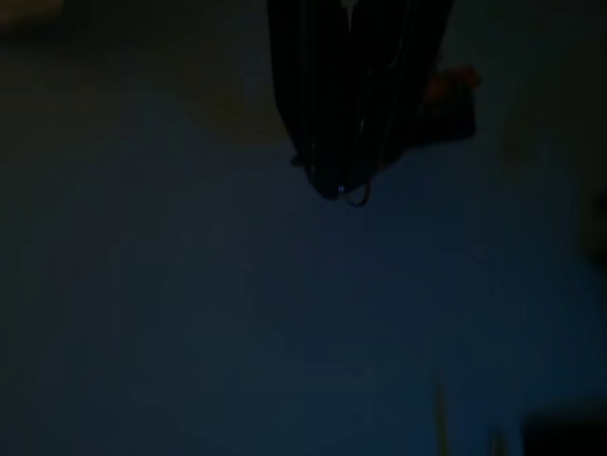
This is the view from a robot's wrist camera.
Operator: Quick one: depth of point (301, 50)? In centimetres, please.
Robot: I'd estimate 6.8 centimetres.
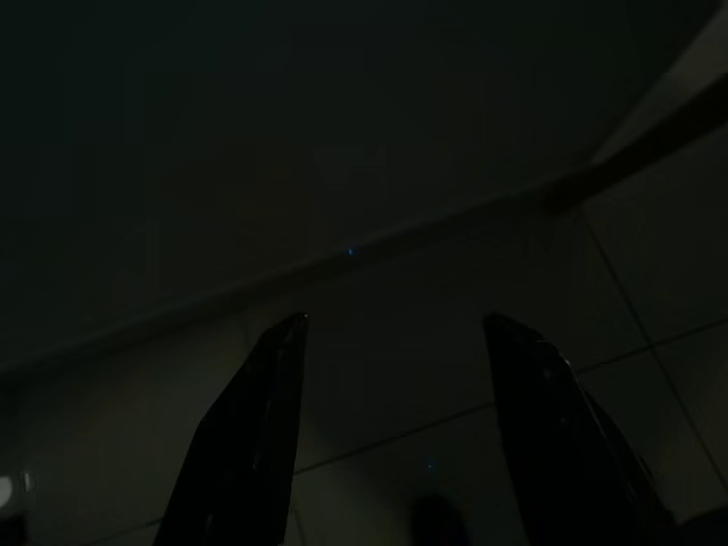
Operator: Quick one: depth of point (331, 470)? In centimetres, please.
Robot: I'd estimate 65.0 centimetres.
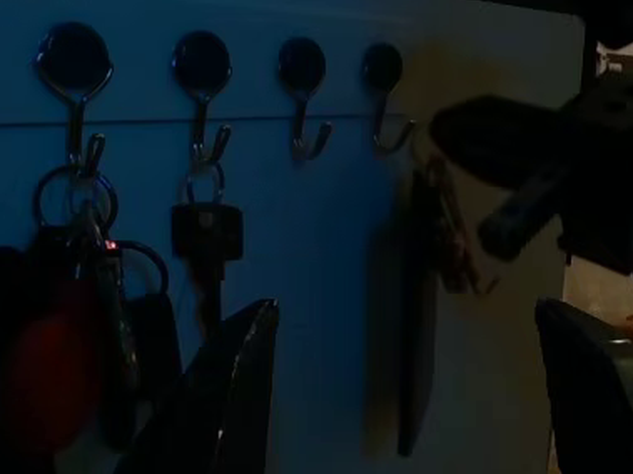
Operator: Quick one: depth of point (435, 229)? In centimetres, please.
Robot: I'd estimate 26.1 centimetres.
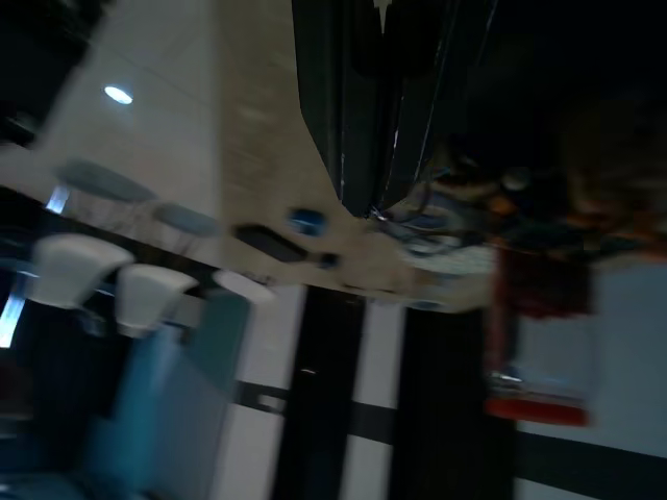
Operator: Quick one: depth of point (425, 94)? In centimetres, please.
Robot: I'd estimate 7.3 centimetres.
